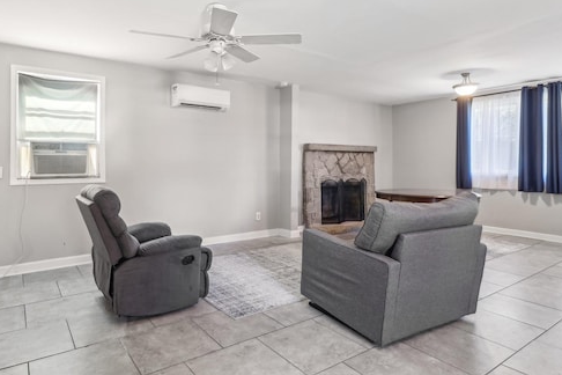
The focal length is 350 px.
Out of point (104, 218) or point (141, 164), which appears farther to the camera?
point (141, 164)

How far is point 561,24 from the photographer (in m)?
3.30

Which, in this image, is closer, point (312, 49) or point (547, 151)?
point (312, 49)

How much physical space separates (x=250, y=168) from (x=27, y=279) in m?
3.21

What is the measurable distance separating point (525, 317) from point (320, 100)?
4.45 m

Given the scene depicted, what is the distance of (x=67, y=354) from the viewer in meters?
2.15

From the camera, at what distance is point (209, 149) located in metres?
5.03

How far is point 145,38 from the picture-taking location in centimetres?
336

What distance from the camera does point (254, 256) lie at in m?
4.51

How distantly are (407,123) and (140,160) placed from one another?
5427 mm

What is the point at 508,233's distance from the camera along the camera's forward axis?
613 centimetres

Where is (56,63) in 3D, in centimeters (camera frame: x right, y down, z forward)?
(-256, -141, 372)

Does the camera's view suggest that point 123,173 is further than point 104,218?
Yes

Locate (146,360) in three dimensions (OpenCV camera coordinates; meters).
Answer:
(-0.82, 1.04, 2.12)

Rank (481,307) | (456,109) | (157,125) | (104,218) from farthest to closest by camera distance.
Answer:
1. (456,109)
2. (157,125)
3. (481,307)
4. (104,218)

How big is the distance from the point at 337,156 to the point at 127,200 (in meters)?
3.68

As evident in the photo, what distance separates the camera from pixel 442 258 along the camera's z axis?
2.52m

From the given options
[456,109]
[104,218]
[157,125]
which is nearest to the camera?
[104,218]

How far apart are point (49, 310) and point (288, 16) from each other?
314 cm

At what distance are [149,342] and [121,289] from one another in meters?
0.44

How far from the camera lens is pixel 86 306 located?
286 centimetres

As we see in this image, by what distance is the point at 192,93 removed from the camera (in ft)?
14.8

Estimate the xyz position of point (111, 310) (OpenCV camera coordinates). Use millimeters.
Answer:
(-1377, 993, 2786)
